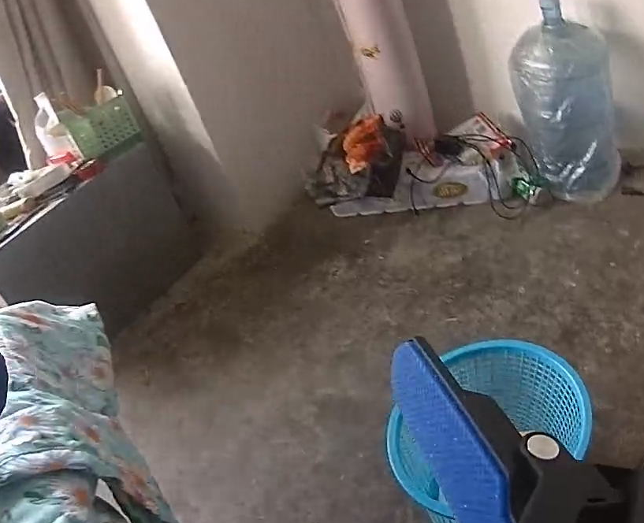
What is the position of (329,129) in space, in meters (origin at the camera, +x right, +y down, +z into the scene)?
(0.034, -0.419, 1.523)

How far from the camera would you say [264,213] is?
1488 mm

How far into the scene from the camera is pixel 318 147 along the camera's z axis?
153.1 centimetres

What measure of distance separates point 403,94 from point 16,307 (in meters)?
1.12

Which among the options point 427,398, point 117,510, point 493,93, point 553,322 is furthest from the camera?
point 493,93

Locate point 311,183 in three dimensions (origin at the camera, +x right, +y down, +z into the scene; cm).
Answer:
(-2.9, -23.7, 148.4)

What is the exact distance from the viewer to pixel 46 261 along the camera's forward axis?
3.487 ft

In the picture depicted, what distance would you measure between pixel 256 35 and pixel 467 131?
0.69 metres

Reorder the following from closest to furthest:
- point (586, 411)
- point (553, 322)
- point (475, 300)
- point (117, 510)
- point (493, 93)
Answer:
point (117, 510) → point (586, 411) → point (553, 322) → point (475, 300) → point (493, 93)

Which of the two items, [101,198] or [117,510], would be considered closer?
[117,510]

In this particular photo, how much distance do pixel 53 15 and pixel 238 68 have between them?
0.60 m

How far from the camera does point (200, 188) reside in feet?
4.78

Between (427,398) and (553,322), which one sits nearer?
(427,398)

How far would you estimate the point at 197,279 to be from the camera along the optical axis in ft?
4.54

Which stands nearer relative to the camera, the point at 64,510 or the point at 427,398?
the point at 427,398

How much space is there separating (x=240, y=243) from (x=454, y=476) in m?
1.41

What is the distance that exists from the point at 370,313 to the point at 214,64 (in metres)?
0.79

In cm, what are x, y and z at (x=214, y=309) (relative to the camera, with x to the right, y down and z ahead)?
(-27.7, 12.6, 124.6)

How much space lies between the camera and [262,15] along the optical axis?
4.417 ft

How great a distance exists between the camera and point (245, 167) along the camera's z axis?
4.598ft

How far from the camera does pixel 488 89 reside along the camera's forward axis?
1.36 meters

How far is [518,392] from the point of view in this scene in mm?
646

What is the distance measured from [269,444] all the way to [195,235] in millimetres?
863
